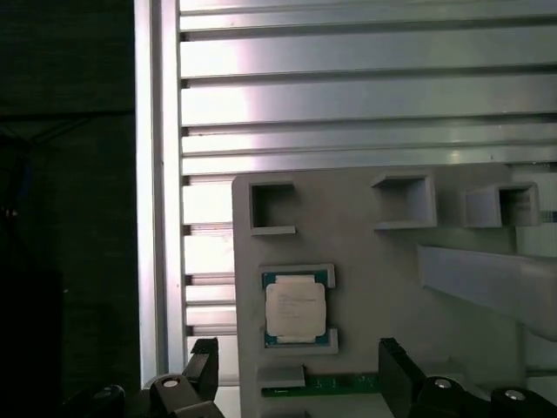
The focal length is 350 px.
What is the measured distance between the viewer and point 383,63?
27.8cm

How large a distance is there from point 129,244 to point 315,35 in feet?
3.294

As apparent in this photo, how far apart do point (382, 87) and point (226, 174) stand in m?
0.144

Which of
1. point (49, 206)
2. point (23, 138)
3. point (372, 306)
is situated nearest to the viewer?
point (372, 306)

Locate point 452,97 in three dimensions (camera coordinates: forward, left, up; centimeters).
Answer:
(27.6, -14.1, 9.3)

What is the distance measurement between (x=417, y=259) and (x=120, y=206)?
1056 millimetres

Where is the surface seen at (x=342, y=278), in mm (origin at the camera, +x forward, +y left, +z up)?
(265, -50, -50)

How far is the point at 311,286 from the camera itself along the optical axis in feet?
0.823

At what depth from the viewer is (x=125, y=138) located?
113.2cm

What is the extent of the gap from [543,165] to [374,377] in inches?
8.39

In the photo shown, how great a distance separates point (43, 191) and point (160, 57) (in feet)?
3.572

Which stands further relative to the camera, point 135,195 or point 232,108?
point 135,195

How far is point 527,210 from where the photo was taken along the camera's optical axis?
230 mm

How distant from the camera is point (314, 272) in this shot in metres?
0.255

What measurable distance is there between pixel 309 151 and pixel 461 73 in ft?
0.457

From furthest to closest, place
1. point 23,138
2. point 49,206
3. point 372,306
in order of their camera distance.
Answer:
point 49,206 > point 23,138 > point 372,306

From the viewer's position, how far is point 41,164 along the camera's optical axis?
1142 millimetres

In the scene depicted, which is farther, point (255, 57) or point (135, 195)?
point (135, 195)

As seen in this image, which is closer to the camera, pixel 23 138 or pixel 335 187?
pixel 335 187

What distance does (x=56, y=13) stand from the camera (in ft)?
3.859

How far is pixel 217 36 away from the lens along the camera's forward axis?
11.23 inches

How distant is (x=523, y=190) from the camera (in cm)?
23.2

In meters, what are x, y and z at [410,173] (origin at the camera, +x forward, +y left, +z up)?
(0.230, -0.089, 0.026)
